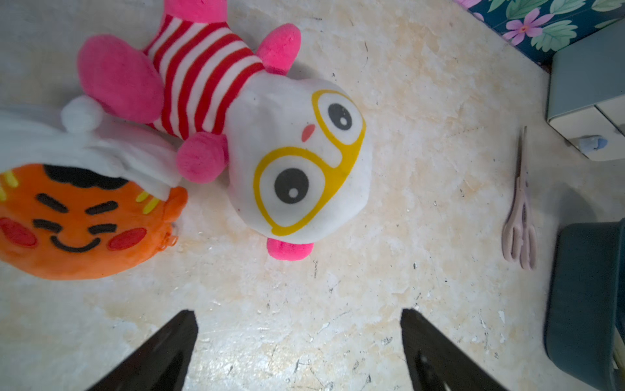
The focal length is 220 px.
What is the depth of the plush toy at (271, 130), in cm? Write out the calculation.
Physical size ~ 17.5 cm
Opposite edges: (158, 31), (361, 209)
Size in the image = sqrt((361 - 158)**2 + (209 - 31)**2) = 270 px
Distance = focal length * physical size / size in the image = 220 * 17.5 / 270 = 14.3 cm
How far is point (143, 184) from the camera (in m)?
0.13
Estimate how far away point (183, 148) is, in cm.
13.0
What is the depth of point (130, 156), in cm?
12.2
